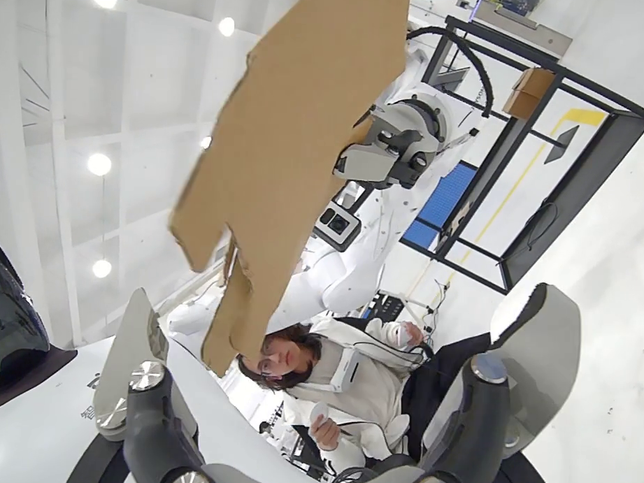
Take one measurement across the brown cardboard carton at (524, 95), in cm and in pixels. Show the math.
Physical size ≈ 19.5 cm
Opposite edges: (513, 115), (542, 68)
Size in the image = √((542 - 513)² + (115 - 68)²) = 55 px
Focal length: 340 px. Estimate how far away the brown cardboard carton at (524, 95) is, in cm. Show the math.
Distance = focal length · physical size / size in the image = 340 · 19.5 / 55 = 120.5 cm
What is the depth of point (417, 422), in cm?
94.8
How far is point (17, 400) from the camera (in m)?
0.386
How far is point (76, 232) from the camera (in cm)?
345.0
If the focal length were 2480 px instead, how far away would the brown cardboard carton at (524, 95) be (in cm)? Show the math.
Distance = focal length · physical size / size in the image = 2480 · 19.5 / 55 = 879.3 cm
